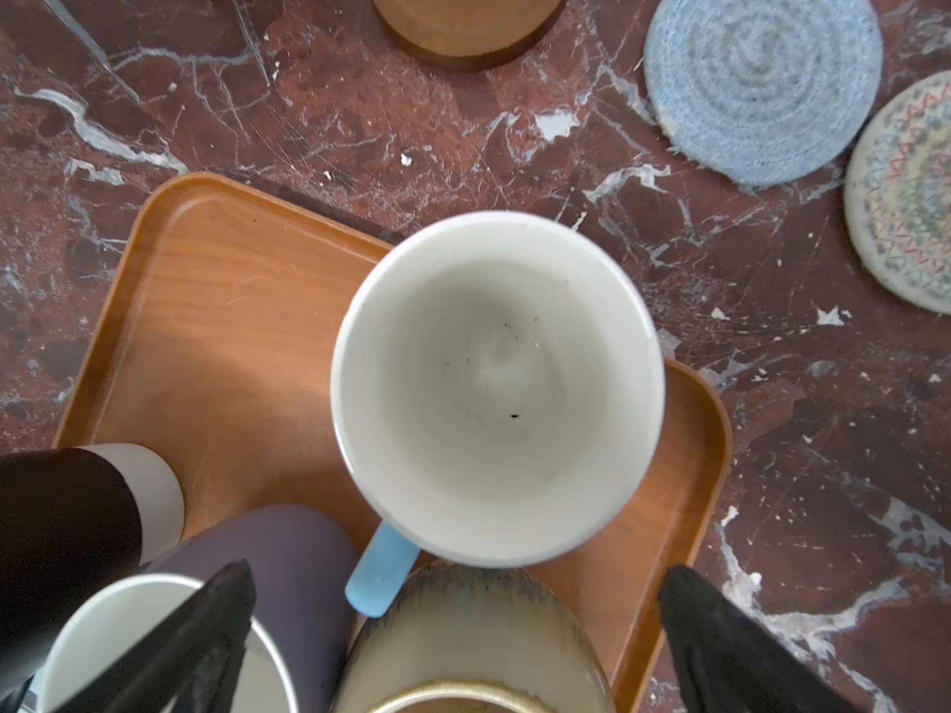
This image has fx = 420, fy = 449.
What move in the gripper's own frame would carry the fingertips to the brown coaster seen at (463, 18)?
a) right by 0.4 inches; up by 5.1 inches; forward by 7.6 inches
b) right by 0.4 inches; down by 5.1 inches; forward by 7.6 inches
a) right by 0.4 inches; up by 5.1 inches; forward by 7.6 inches
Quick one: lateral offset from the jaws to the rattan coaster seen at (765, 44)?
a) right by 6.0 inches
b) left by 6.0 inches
a) right by 6.0 inches
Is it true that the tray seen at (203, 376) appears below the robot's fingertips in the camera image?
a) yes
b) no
b) no
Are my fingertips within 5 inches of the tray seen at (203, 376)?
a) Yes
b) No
b) No
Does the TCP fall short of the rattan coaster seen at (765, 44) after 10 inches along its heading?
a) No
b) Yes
a) No
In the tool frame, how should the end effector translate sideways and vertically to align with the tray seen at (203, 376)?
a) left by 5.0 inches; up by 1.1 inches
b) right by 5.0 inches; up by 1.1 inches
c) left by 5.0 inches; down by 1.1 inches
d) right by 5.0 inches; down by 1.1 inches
c) left by 5.0 inches; down by 1.1 inches
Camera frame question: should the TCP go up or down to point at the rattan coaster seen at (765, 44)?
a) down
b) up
b) up
